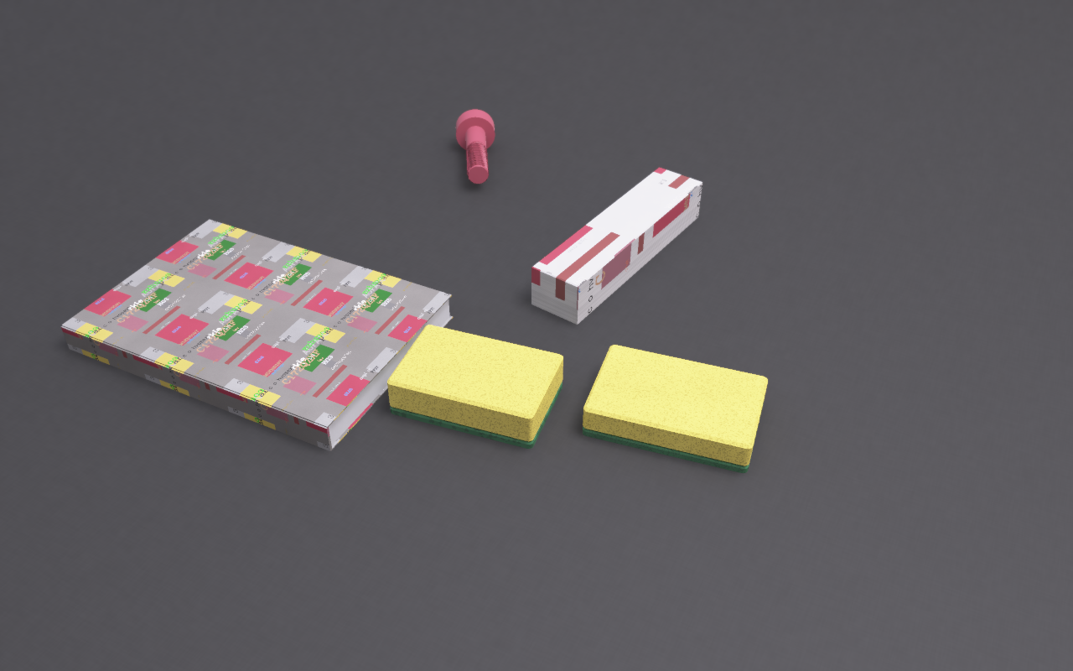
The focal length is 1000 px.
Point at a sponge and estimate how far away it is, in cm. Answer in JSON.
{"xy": [676, 408], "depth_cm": 66.3}
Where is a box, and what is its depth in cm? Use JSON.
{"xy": [614, 245], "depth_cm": 79.2}
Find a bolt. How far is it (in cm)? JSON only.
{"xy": [475, 142], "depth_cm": 94.2}
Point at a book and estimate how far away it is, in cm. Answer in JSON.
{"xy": [261, 330], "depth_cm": 73.0}
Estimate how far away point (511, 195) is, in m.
0.922
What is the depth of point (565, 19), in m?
1.251
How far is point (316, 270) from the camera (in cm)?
78.9
